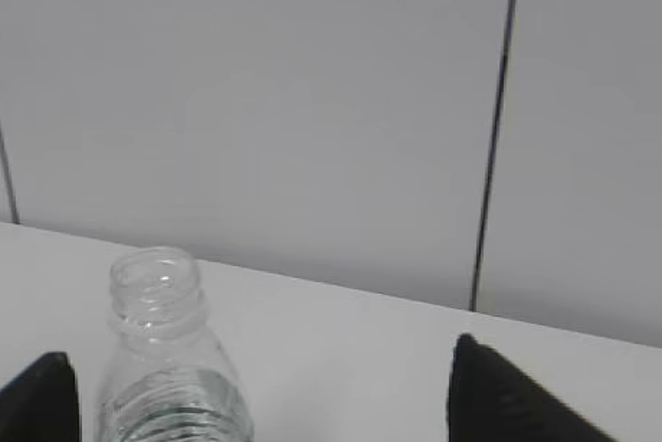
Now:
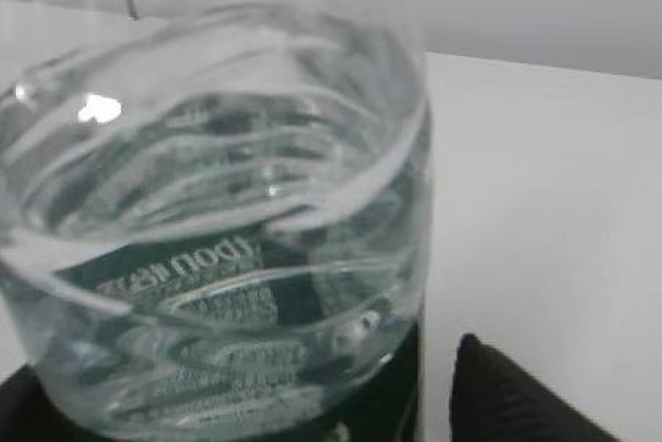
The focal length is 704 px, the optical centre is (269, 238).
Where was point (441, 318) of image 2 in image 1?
out of view
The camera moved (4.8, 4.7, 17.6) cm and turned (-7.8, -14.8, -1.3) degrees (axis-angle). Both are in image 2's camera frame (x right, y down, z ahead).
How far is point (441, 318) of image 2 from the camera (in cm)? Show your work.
In image 1: out of view, so can't triangulate
Depth ≈ 21.0 cm
